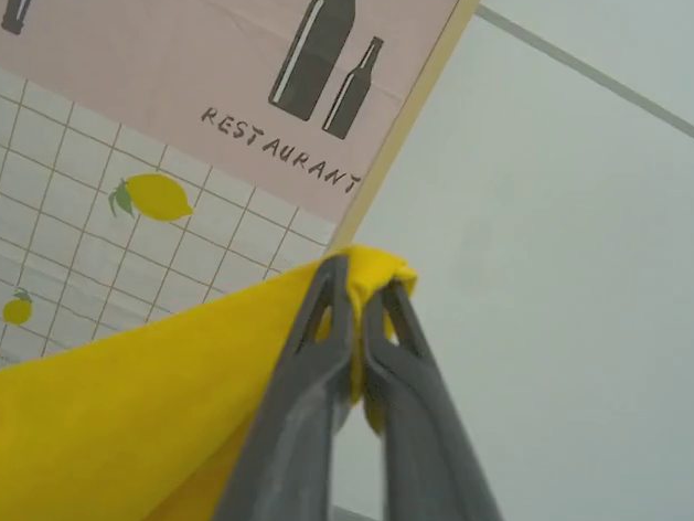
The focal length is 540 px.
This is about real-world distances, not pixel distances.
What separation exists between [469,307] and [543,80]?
1.115ft

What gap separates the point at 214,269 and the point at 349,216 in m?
0.162

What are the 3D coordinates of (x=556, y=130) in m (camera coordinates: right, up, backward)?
(0.281, 0.173, -0.723)

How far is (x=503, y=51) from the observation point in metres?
0.680

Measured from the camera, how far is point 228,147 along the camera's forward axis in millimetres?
557

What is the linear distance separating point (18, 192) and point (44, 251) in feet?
0.228

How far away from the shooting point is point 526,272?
2.651 ft

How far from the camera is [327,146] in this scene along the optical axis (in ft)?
1.833

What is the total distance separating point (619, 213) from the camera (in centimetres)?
77.3

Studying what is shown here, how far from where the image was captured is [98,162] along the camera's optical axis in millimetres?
559

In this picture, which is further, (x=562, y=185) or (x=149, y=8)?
(x=562, y=185)

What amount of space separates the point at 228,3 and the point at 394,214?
369mm

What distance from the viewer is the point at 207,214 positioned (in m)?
0.585

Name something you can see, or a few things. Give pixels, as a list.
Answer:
- garment (73, 412)

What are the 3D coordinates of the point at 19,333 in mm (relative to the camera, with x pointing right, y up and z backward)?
(-385, -87, -638)

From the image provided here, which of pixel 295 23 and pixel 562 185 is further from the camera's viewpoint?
pixel 562 185

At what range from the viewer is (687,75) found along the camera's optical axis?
2.279 feet

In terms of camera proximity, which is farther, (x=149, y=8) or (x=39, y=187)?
(x=39, y=187)
